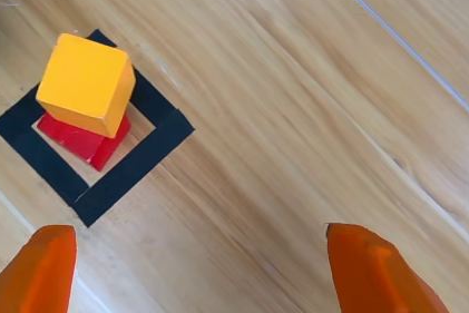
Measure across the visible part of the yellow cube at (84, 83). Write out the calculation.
Actual span ≈ 4.8 cm
Endpoints: (45, 69), (128, 99)
Apparent span = √((128 − 45)² + (99 − 69)²) = 88 px
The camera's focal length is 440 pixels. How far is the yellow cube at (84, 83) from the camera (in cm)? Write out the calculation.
Depth = focal length × actual span ÷ apparent span = 440 × 4.8 ÷ 88 = 24.0 cm
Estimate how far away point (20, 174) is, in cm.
30.7
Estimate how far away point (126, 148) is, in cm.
30.9
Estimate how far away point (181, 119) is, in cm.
31.0
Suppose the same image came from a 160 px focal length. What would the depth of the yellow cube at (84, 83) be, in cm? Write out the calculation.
Depth = focal length × actual span ÷ apparent span = 160 × 4.8 ÷ 88 = 8.7 cm
